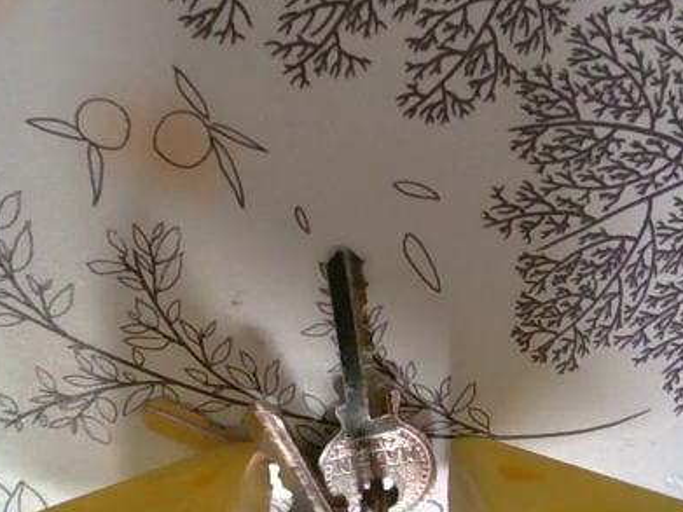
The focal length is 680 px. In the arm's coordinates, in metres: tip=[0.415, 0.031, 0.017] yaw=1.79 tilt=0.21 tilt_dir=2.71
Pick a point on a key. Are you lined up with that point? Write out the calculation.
Key: at (372, 446)
Going straight down, the gripper lands at: (359, 468)
Offset right in the image ≈ 0.002 m
Offset up in the image ≈ 0.004 m
Image right, in the arm's axes = (cos(yaw), sin(yaw)) = (cos(1.79), sin(1.79)) = (-0.217, 0.976)
Image up, in the arm's axes = (-sin(yaw), cos(yaw)) = (-0.976, -0.217)
Move = offset right · image right + offset up · image up = 0.002 · (-0.217, 0.976) + 0.004 · (-0.976, -0.217) = (-0.004, 0.001) m
Target = tip + move = (0.415, 0.031) + (-0.004, 0.001) = (0.411, 0.032) m
Length of the move = √((-0.004)² + 0.001²) = 0.004 m
Lined up (within 0.02 m)? 0.004 < 0.02, so yes
